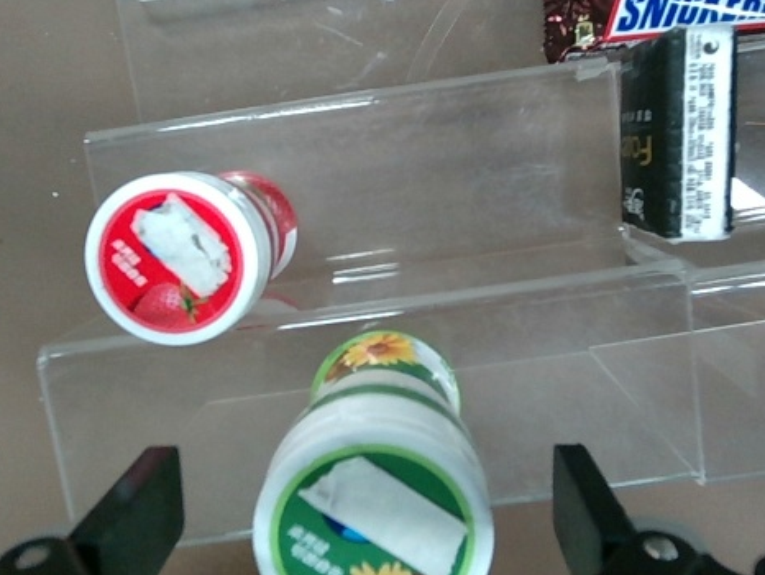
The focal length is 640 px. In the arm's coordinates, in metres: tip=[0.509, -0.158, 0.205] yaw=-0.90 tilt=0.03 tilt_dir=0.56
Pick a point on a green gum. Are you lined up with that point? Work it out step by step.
Green gum: pixel (373, 498)
Going straight down, the gripper lands at: (370, 451)
Gap right in the picture ≈ 0.001 m
Gap up in the picture ≈ -0.002 m
Picture right, in the arm's axes = (cos(yaw), sin(yaw)) = (cos(-0.90), sin(-0.90)) = (0.622, -0.783)
Picture up, in the arm's axes = (-sin(yaw), cos(yaw)) = (0.783, 0.622)
Move = gap right * picture right + gap up * picture up = 0.001 * (0.622, -0.783) + (-0.002) * (0.783, 0.622) = (-0.001, -0.002) m
New position = tip + move = (0.509, -0.158) + (-0.001, -0.002) = (0.508, -0.160) m
Length of the move = sqrt((-0.001)^2 + (-0.002)^2) = 0.002 m
Lined up (within 0.02 m)? 0.002 < 0.02, so yes
